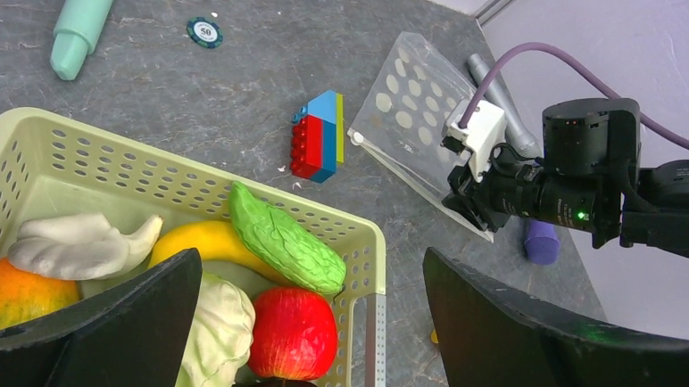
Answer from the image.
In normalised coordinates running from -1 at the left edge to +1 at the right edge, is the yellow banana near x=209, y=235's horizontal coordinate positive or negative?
negative
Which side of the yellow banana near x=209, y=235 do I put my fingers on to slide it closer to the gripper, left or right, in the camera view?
left
